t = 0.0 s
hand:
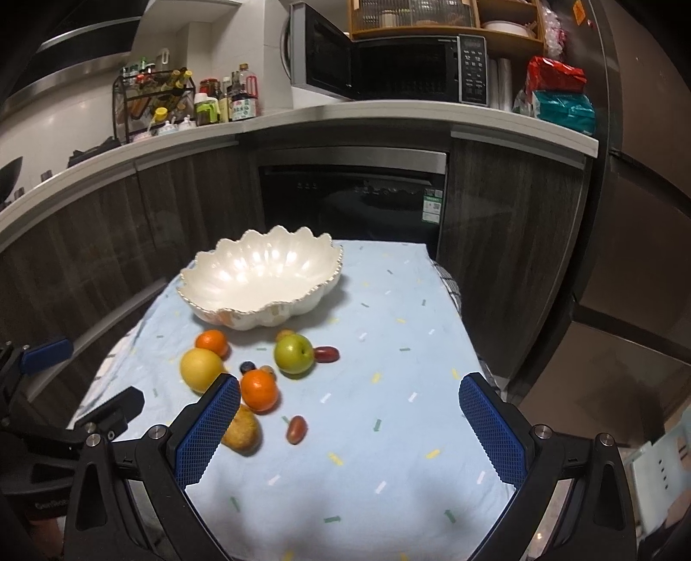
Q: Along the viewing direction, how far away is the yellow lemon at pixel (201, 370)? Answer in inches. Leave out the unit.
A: 10.0
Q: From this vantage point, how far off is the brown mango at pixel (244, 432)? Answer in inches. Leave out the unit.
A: 8.4
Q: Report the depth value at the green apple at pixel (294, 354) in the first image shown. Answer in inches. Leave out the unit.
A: 11.4
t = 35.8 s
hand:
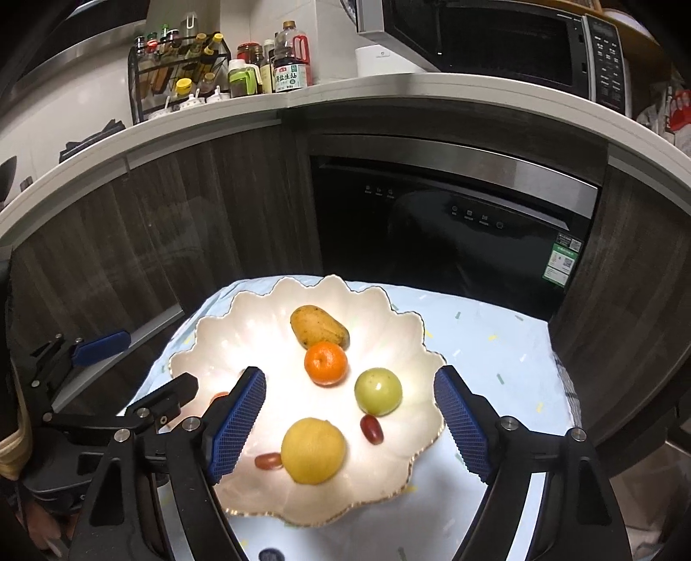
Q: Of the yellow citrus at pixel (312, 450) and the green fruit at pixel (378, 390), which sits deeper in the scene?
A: green fruit
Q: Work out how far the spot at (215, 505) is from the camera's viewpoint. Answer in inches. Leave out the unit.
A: 1.8
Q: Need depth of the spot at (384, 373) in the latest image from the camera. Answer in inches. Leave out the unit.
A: 9.6
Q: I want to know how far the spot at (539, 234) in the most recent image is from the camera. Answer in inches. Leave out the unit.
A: 12.7
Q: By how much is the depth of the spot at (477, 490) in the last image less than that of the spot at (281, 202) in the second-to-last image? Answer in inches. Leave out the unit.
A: 24.1
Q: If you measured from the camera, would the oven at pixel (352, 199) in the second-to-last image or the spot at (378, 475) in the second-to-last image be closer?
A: spot at (378, 475) in the second-to-last image
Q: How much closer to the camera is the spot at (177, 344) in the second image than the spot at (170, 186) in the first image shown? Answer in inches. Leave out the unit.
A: 8.7
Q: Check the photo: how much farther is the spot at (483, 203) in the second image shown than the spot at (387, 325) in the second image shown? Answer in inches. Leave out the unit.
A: 2.5
